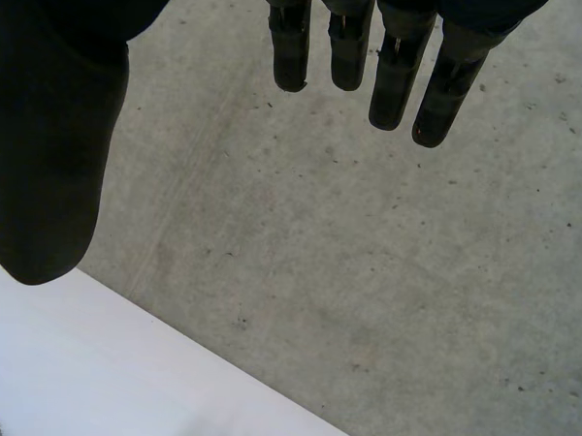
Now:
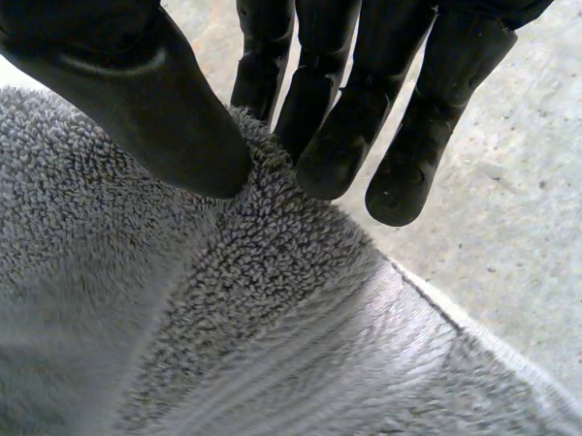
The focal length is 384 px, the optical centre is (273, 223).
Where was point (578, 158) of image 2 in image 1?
[509, 55]
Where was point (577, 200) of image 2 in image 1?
[516, 96]
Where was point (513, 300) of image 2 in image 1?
[478, 206]
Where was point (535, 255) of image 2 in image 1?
[489, 157]
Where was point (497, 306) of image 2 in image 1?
[464, 215]
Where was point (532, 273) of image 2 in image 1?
[489, 176]
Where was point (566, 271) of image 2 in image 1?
[519, 166]
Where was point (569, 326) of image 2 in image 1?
[531, 217]
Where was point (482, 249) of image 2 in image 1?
[440, 163]
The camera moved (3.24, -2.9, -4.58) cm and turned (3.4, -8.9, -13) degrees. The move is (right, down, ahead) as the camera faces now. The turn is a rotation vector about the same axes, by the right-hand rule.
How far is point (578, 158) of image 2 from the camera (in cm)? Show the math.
Match in image 1: (509, 55)
Lens distortion: small
Corrected for the turn = (509, 55) rotated by (-3.4, 8.9, 13) degrees = (628, 132)
Parallax in x = 628 − 578 = 50 px
Pixels from centre = 628 − 273 = 355 px
Depth = (focal length × move right − pixels from centre × move ahead) / parallax = (384 × 3.24 − 355 × (-4.58)) / 50 = (1244.16 − (-1625.9)) / 50 = 2870.06 / 50 = 57.4 cm
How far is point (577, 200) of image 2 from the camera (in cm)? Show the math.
Match in image 1: (516, 96)
Lens distortion: small
Corrected for the turn = (516, 96) rotated by (-3.4, 8.9, 13) degrees = (628, 177)
Parallax in x = 628 − 577 = 51 px
Pixels from centre = 628 − 273 = 355 px
Depth = (focal length × move right − pixels from centre × move ahead) / parallax = (384 × 3.24 − 355 × (-4.58)) / 51 = (1244.16 − (-1625.9)) / 51 = 2870.06 / 51 = 56.3 cm
